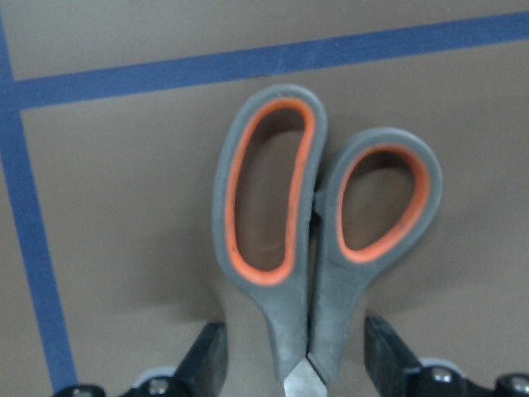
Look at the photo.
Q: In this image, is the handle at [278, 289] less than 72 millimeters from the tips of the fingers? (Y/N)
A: Y
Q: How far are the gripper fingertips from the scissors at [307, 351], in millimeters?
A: approx. 19 millimeters
